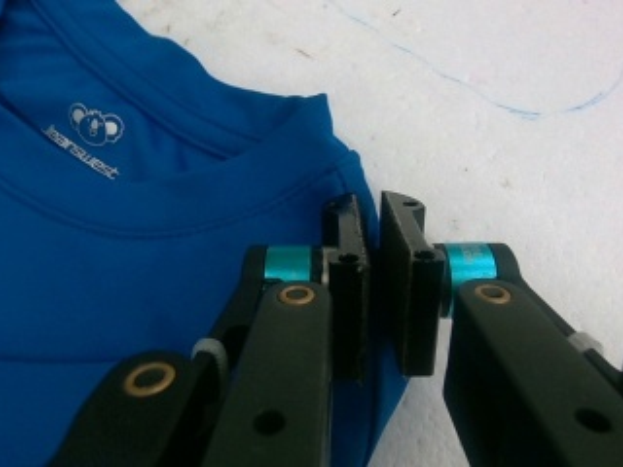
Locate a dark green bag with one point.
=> I can't find the dark green bag in this picture.
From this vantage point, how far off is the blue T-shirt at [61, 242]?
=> The blue T-shirt at [61, 242] lies at roughly 11.0 cm from the camera.
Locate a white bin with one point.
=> I can't see the white bin here.
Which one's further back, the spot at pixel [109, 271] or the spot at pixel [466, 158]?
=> Between the spot at pixel [109, 271] and the spot at pixel [466, 158], the object deeper in the scene is the spot at pixel [466, 158].
